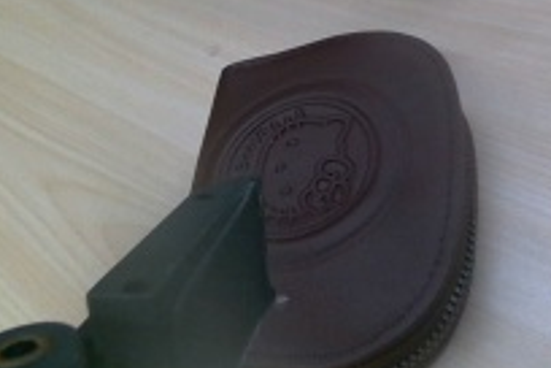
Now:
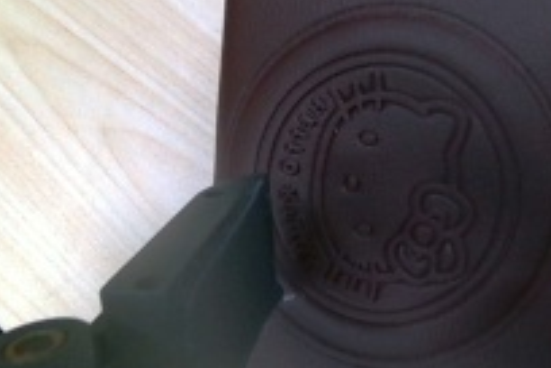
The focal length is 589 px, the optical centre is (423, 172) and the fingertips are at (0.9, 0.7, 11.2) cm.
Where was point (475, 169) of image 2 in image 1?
[354, 145]
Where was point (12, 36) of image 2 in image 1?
[50, 181]
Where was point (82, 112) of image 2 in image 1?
[90, 219]
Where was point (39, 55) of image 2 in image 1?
[68, 190]
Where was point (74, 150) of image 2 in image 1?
[75, 245]
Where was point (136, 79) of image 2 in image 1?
[137, 191]
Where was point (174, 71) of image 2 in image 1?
[166, 181]
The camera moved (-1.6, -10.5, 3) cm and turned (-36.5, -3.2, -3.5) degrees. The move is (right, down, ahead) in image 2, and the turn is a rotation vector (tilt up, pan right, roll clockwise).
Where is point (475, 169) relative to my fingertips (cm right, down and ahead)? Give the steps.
In image 1: (354, 145)
Lens distortion: small
With the camera's turn undone = (354, 145) rotated by (36.5, 3.2, 3.5) degrees = (390, -310)
Parallax in y = -310 - 169 = -479 px
Pixels from centre = -310 - 172 = -482 px
Depth = (focal length * move down - pixels from centre * move ahead) / parallax = (589 * (-10.5) - (-482) * 3) / (-479) = (-6184.5 - (-1446)) / (-479) = -4738.5 / (-479) = 9.9 cm
Right of the camera = (x - centre x) * depth / focal length = (475 - 423) * 9.9 / 589 = 0.9 cm
Down from the camera = (y - centre y) * depth / focal length = (169 - 172) * 9.9 / 589 = -0.1 cm
Offset = (right, down, depth) - fingertips = (0.9, -0.1, 9.9) - (0.9, 0.7, 11.2) = (0.0, -0.8, -1.3) cm
Would closing now pinch that exact spot? maybe
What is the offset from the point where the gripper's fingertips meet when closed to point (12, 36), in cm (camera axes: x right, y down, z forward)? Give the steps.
In image 1: (50, 181)
Lens distortion: small
With the camera's turn undone = (50, 181) rotated by (36.5, 3.2, 3.5) degrees = (26, -272)
Parallax in y = -272 - 36 = -308 px
Pixels from centre = -272 - 172 = -444 px
Depth = (focal length * move down - pixels from centre * move ahead) / parallax = (589 * (-10.5) - (-444) * 3) / (-308) = (-6184.5 - (-1332)) / (-308) = -4852.5 / (-308) = 15.8 cm
Right of the camera ≈ -11.2 cm
Down from the camera ≈ -3.7 cm
Offset = (right, down, depth) - fingertips = (-11.2, -3.7, 15.8) - (0.9, 0.7, 11.2) = (-12.1, -4.4, 4.6) cm
Would closing now pinch that exact spot? no
